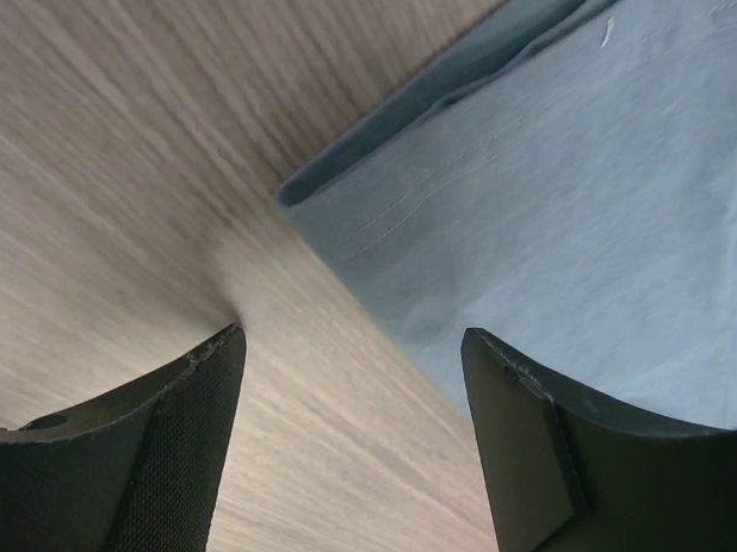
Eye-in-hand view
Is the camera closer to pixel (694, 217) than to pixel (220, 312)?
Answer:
No
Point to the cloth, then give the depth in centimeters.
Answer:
(557, 204), 16.0 cm
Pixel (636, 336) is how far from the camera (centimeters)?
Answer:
Around 22.1 cm
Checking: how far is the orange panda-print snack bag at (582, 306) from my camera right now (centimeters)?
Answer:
I don't see the orange panda-print snack bag anywhere in the frame.
